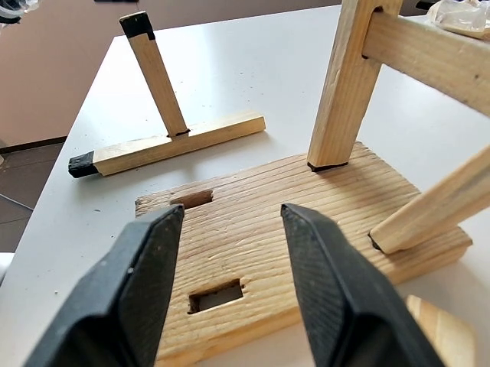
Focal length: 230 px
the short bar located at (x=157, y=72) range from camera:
24 cm
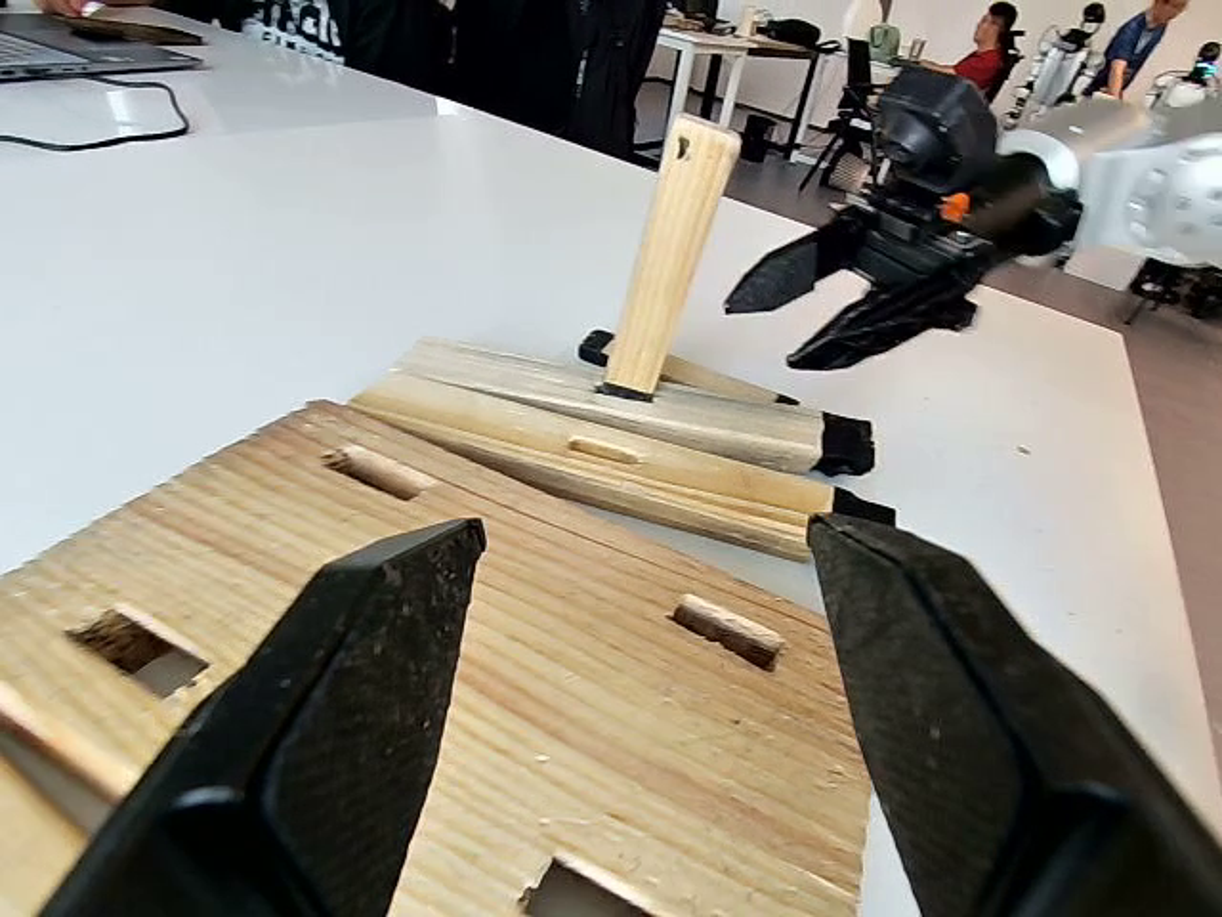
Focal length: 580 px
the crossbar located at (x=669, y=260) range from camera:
25 cm
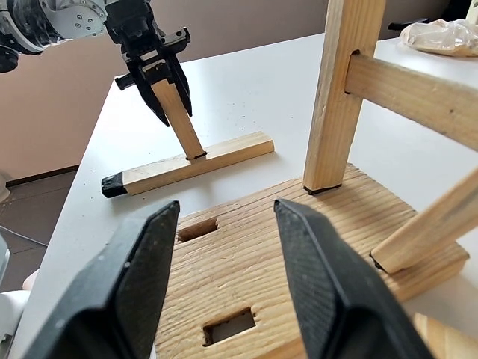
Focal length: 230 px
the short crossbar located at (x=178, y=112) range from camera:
28 cm
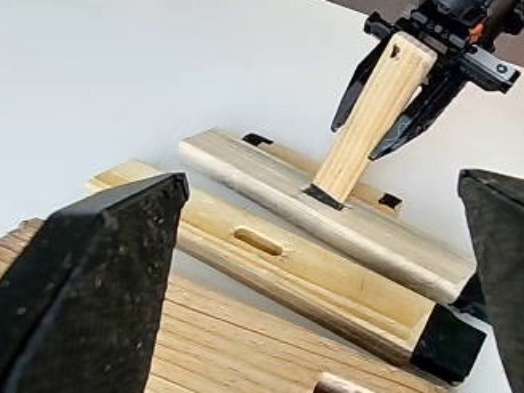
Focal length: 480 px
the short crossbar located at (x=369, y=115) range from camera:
28 cm
